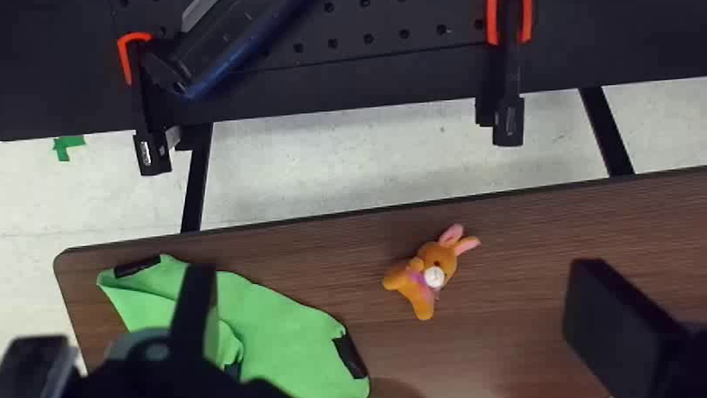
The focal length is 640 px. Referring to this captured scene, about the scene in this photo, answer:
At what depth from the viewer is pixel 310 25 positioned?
0.546 meters

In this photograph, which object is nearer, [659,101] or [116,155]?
[659,101]

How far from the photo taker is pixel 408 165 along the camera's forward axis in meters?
1.377

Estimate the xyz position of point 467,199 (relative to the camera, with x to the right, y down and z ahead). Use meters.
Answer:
(0.100, 0.001, 0.587)

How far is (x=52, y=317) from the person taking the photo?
5.391 ft

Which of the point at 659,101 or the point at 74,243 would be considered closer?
the point at 659,101

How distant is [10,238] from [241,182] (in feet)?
2.184

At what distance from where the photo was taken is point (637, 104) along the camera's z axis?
1.250 metres

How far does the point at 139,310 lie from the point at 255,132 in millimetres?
784

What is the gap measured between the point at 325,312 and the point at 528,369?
0.647ft

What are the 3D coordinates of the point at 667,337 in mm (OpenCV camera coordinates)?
(60, 27, 131)

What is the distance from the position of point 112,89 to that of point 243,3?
164 mm

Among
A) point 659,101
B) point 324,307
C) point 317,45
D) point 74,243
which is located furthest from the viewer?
point 74,243

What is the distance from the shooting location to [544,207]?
57.0 cm

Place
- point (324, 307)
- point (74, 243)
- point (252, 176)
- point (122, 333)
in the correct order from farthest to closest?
point (74, 243) > point (252, 176) > point (122, 333) > point (324, 307)

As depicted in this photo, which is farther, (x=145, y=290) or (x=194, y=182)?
(x=194, y=182)

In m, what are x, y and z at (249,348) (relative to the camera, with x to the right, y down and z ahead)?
(-0.109, 0.157, 0.661)

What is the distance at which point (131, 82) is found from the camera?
549 mm

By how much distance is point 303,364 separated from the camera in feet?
2.161

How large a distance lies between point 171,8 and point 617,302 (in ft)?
1.631

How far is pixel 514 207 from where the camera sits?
22.59 inches

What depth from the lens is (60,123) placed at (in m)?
0.599

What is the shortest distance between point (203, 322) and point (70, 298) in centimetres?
62.5
